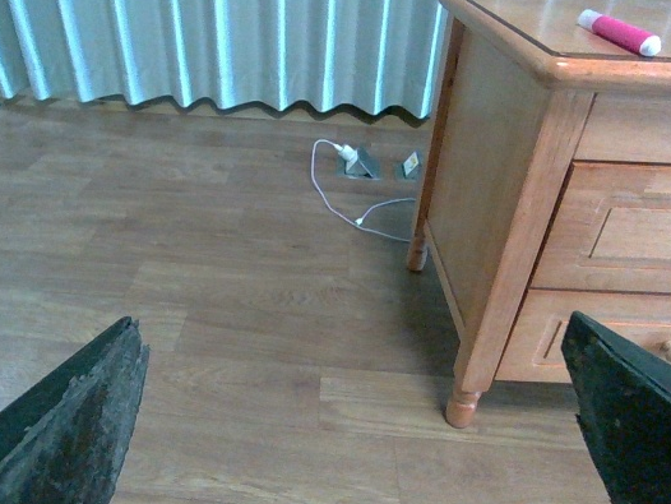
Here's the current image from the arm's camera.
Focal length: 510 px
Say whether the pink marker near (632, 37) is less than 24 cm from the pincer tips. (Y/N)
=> N
